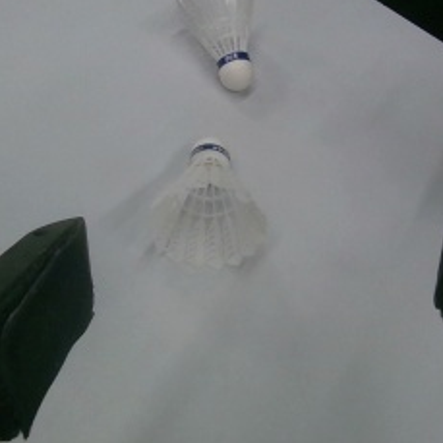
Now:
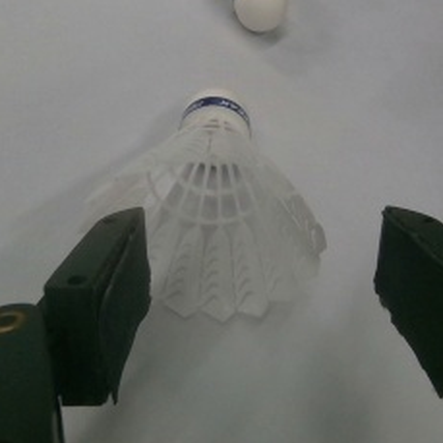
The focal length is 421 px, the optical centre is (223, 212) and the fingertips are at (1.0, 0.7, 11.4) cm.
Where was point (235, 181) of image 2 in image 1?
[223, 198]
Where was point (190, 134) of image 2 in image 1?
[196, 169]
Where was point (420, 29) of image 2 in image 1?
[349, 79]
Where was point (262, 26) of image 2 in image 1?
[237, 87]
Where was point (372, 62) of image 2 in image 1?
[313, 106]
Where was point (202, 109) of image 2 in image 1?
[201, 152]
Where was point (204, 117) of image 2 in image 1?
[202, 157]
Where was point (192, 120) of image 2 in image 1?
[196, 159]
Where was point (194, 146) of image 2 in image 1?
[199, 177]
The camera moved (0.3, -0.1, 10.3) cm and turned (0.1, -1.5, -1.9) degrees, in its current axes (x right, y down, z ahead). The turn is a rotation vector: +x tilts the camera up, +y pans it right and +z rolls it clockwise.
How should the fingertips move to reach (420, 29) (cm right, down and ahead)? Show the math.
In image 1: (349, 79)
Lens distortion: small
Corrected for the turn = (349, 79) rotated by (-0.1, 1.5, 1.9) degrees = (365, 83)
Disparity in x = 365 - 420 = -55 px
Pixels from centre = 365 - 223 = 142 px
Depth = (focal length · move right - pixels from centre · move ahead) / disparity = (421 · 0.3 - 142 · 10.3) / (-55) = (126.3 - 1462.6) / (-55) = -1336.3 / (-55) = 24.3 cm
Right of the camera ≈ 11.5 cm
Down from the camera ≈ -10.6 cm
Offset = (right, down, depth) - fingertips = (11.5, -10.6, 24.3) - (1.0, 0.7, 11.4) = (10.5, -11.3, 12.9) cm
Would the fingertips close on that exact spot? no
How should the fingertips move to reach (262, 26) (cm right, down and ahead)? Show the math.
In image 1: (237, 87)
Lens distortion: small
Corrected for the turn = (237, 87) rotated by (-0.1, 1.5, 1.9) degrees = (252, 88)
Disparity in y = 88 - 26 = 62 px
Pixels from centre = 88 - 212 = -124 px
Depth = (focal length · move down - pixels from centre · move ahead) / disparity = (421 · (-0.1) - (-124) · 10.3) / 62 = (-42.1 - (-1277.2)) / 62 = 1235.1 / 62 = 19.9 cm
Right of the camera = (x - centre x) · depth / focal length = (262 - 223) · 19.9 / 421 = 1.8 cm
Down from the camera = (y - centre y) · depth / focal length = (26 - 212) · 19.9 / 421 = -8.8 cm
Offset = (right, down, depth) - fingertips = (1.8, -8.8, 19.9) - (1.0, 0.7, 11.4) = (0.8, -9.5, 8.5) cm
Would the fingertips close on that exact spot? no
